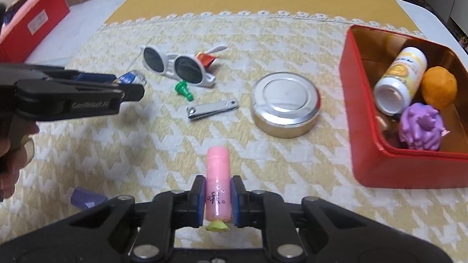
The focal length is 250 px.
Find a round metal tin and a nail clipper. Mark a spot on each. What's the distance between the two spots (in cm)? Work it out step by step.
Round metal tin: at (285, 104), depth ~ 23.7 cm
Nail clipper: at (213, 109), depth ~ 26.9 cm
Gap in the image plane ~ 7.2 cm
Depth gap = 26.9 - 23.7 = 3.2 cm
Total distance = sqrt(gap in the image plane**2 + depth gap**2) = sqrt(7.2**2 + 3.2**2) = 7.9 cm
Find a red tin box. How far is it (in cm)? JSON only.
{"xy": [362, 130], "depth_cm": 19.1}
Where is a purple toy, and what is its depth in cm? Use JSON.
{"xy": [422, 127], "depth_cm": 16.8}
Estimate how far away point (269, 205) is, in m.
0.087
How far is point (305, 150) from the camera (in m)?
0.231
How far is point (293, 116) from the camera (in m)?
0.229
